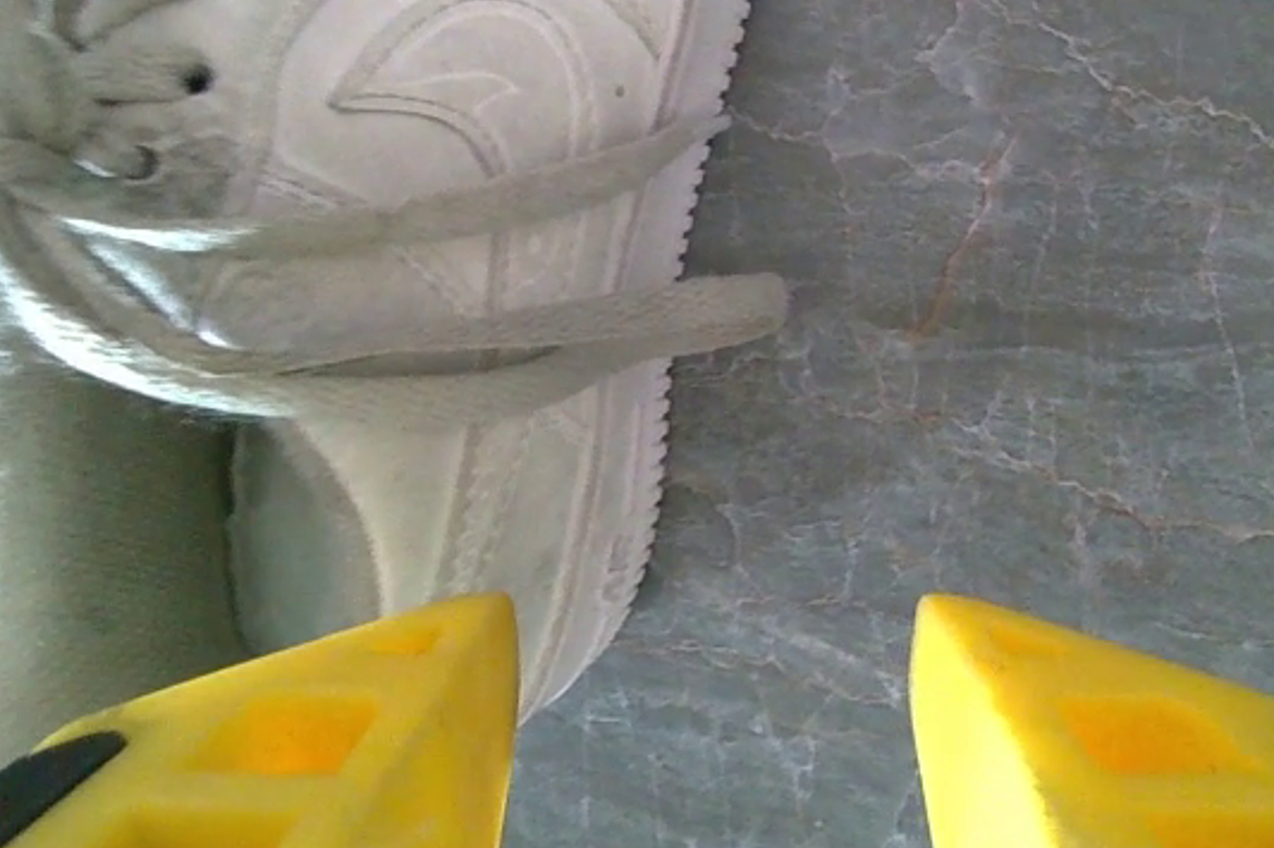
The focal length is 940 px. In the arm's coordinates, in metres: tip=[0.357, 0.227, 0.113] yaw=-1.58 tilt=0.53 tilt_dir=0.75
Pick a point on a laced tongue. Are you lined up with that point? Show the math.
Laced tongue: at (22, 118)
Going straight down, the gripper lands at: (900, 432)
Error right in the image: about -0.075 m
Error up in the image: about 0.052 m
Image right, in the arm's axes = (cos(yaw), sin(yaw)) = (cos(-1.58), sin(-1.58)) = (-0.009, -1.000)
Image up, in the arm's axes = (-sin(yaw), cos(yaw)) = (1.000, -0.009)
Move = error right * image right + error up * image up = -0.075 * (-0.009, -1.000) + 0.052 * (1.000, -0.009) = (0.053, 0.075) m
Goal = tip + move = (0.357, 0.227) + (0.053, 0.075) = (0.410, 0.302) m
Length of the move = sqrt(0.053^2 + 0.075^2) = 0.092 m
Lined up (within 0.02 m)? 0.092 >= 0.02, so no
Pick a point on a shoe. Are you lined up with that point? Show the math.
Shoe: at (331, 111)
Going straight down, the gripper lands at: (900, 432)
Error right in the image: about -0.056 m
Error up in the image: about 0.054 m
Image right, in the arm's axes = (cos(yaw), sin(yaw)) = (cos(-1.58), sin(-1.58)) = (-0.009, -1.000)
Image up, in the arm's axes = (-sin(yaw), cos(yaw)) = (1.000, -0.009)
Move = error right * image right + error up * image up = -0.056 * (-0.009, -1.000) + 0.054 * (1.000, -0.009) = (0.055, 0.056) m
Goal = tip + move = (0.357, 0.227) + (0.055, 0.056) = (0.412, 0.283) m
Length of the move = sqrt(0.055^2 + 0.056^2) = 0.078 m
Lined up (within 0.02 m)? 0.078 >= 0.02, so no
